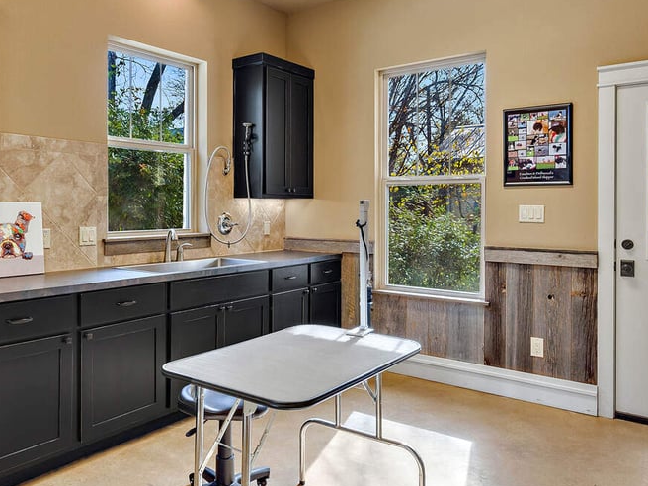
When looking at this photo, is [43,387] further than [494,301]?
No

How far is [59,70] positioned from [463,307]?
124 inches

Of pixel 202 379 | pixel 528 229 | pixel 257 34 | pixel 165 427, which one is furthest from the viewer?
pixel 257 34

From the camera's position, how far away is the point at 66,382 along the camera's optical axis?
106 inches

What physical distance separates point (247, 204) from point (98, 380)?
2090 mm

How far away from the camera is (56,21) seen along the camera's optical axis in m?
3.15

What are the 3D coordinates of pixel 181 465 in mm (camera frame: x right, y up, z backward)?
(-723, -1108, -2839)

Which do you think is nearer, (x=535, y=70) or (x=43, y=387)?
(x=43, y=387)

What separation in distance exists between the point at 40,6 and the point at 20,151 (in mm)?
860

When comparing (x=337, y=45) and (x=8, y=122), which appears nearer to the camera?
(x=8, y=122)

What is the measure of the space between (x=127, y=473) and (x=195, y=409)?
0.88m

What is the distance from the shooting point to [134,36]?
361cm

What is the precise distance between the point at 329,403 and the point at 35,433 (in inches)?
75.1

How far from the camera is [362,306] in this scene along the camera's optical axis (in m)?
2.63

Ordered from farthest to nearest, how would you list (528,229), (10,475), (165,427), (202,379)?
(528,229) → (165,427) → (10,475) → (202,379)

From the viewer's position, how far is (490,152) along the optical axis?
4.05m

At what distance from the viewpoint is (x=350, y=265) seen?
15.4 feet

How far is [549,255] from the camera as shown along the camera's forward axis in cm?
381

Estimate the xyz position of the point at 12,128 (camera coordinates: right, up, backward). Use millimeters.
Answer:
(-1736, 636, -2964)

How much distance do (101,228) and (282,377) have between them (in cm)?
209

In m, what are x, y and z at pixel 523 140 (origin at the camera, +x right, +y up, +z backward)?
(1.35, 0.71, -3.90)

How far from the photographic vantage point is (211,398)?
89.6 inches

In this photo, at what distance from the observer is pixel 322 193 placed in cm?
484
